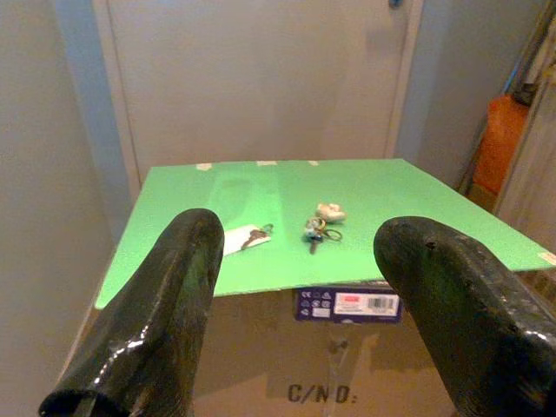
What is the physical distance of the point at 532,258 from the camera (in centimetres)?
48.2

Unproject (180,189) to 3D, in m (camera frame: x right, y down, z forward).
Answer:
(-0.175, -0.026, 0.650)

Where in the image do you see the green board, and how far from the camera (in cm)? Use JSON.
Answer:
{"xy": [261, 187], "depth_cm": 66.7}

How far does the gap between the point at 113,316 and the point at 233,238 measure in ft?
1.378

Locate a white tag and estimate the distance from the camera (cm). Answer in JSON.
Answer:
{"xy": [246, 239], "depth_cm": 47.9}

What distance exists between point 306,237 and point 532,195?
76.8 cm

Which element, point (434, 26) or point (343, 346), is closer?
point (343, 346)

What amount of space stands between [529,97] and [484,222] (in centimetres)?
67.6

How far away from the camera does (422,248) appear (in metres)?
0.080

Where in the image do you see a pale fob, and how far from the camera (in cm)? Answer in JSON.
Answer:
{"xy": [331, 211], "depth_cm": 52.4}

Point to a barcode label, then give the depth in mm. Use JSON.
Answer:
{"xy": [348, 306], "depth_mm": 404}

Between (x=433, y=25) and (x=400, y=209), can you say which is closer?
(x=400, y=209)

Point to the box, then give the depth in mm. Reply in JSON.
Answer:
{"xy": [348, 366], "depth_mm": 596}

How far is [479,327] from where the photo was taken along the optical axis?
6.4 cm

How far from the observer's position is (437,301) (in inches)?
3.02

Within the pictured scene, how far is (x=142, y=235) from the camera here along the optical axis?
492 mm

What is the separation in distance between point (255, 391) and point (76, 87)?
0.936 meters

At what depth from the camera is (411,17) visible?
1.043 m

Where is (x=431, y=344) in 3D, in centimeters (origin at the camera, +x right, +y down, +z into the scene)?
(3.6, 3.3, 8.2)

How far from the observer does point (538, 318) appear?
5.8 cm

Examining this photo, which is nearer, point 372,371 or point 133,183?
point 372,371

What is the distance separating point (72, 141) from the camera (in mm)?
970
